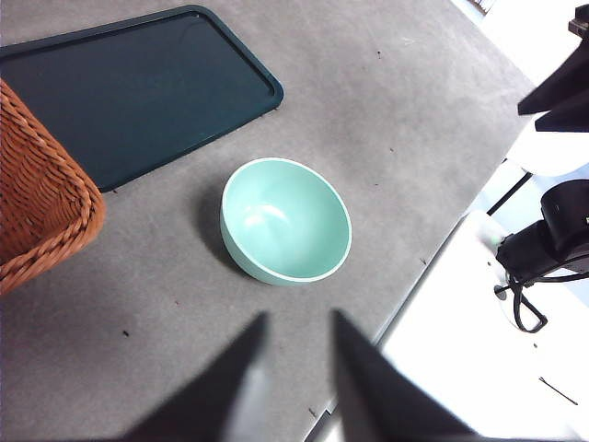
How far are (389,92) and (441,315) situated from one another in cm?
33.8

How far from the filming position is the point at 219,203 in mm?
400

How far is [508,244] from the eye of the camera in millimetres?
527

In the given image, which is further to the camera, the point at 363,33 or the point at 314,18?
the point at 363,33

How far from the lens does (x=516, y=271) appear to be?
1.680 feet

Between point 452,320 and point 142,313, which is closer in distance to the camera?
point 142,313

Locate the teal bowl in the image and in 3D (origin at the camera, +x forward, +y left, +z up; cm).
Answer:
(286, 222), at (41.6, 1.5, -0.1)

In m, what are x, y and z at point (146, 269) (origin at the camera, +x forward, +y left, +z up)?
(0.338, 0.125, -0.039)

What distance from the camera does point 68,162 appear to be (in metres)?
0.285

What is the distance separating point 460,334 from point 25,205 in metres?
0.422

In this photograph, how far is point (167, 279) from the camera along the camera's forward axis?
342mm

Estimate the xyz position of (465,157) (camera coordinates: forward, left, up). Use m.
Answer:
(0.626, -0.244, 0.097)

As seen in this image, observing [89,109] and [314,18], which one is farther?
[314,18]

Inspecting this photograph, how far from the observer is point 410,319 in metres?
0.434

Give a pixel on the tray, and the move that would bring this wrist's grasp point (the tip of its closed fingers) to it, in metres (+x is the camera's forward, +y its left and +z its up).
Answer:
(130,87), offset (0.289, 0.169, 0.162)

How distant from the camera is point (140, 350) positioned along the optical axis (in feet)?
1.010

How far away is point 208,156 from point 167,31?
0.166 meters

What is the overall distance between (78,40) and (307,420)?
0.410 m

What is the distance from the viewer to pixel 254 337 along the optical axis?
107mm
